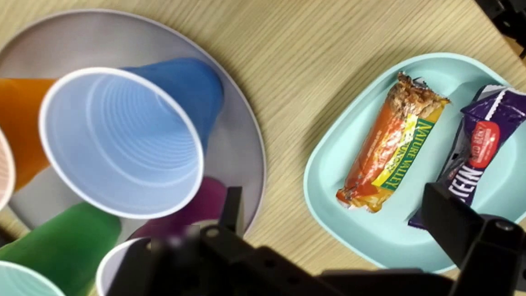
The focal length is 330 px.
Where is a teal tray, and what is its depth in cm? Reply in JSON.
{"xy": [368, 251], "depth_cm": 33.7}
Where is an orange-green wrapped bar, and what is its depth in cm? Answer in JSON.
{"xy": [393, 146], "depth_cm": 27.6}
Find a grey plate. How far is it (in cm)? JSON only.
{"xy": [244, 132], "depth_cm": 30.4}
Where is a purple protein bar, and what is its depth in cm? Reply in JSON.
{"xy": [499, 123], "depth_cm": 25.5}
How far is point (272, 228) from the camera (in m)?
0.342
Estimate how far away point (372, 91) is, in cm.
27.6
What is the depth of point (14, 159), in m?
0.189
